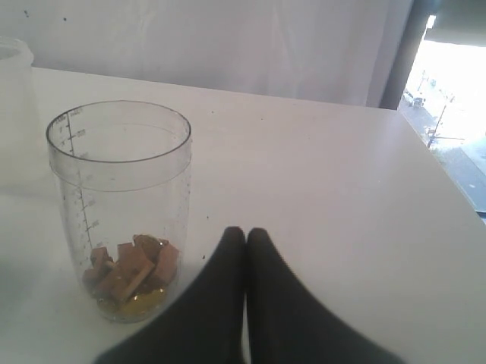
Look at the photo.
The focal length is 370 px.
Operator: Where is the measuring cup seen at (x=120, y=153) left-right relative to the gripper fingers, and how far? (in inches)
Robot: Left 3.4 in
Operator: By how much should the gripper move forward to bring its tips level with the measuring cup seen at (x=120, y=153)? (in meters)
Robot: About 0.150 m
